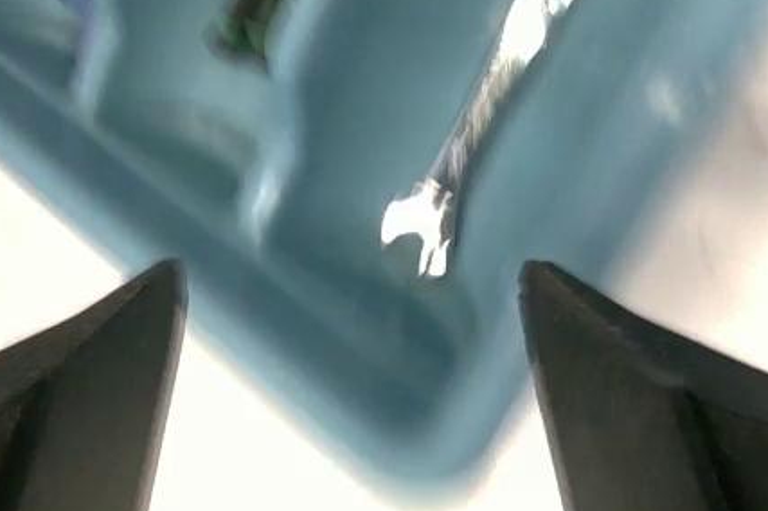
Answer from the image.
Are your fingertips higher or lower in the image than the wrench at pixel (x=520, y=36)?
lower
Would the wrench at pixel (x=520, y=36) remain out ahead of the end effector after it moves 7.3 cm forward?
yes
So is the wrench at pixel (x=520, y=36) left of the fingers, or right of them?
right
